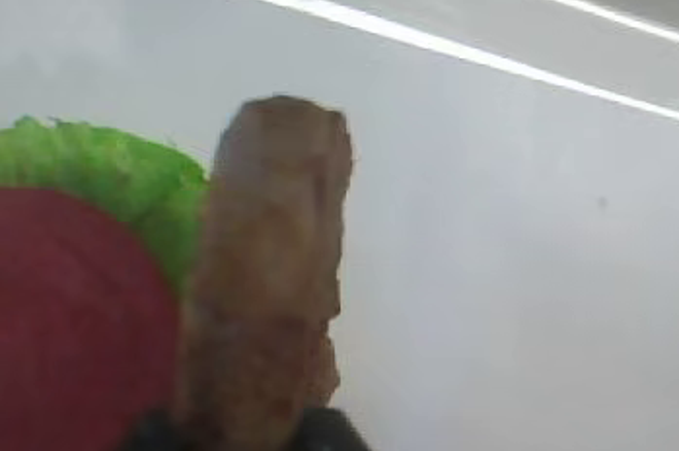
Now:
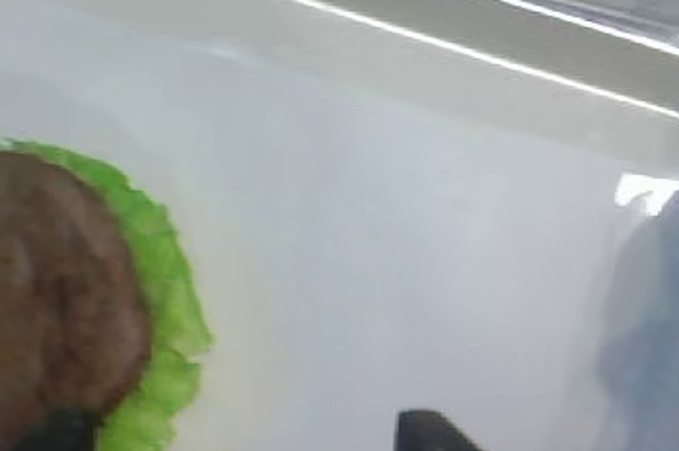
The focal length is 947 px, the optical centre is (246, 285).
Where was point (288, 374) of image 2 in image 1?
[377, 405]
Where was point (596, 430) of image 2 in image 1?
out of view
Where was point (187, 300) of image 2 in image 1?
hidden
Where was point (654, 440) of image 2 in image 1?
out of view
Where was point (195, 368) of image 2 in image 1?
hidden
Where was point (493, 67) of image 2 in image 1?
[628, 30]
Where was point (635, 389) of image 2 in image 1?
out of view
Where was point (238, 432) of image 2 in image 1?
out of view
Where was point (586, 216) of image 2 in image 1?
out of view
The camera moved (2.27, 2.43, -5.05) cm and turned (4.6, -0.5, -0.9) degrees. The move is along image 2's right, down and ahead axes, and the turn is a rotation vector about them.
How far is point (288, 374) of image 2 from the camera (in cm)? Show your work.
In image 1: (377, 405)
Lens distortion: small
Corrected for the turn = (377, 405) rotated by (-4.6, 0.5, 0.9) degrees = (385, 486)
Shift in y = 486 - 374 = 112 px
Pixels from centre = 486 - 285 = 201 px
Depth = (focal length * move down - pixels from centre * move ahead) / shift = (947 * 2.43 - 201 * (-5.05)) / 112 = (2301.21 - (-1015.05)) / 112 = 3316.26 / 112 = 29.6 cm
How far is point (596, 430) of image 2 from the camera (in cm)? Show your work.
In image 1: out of view, so can't triangulate
Depth by eye: about 28.9 cm
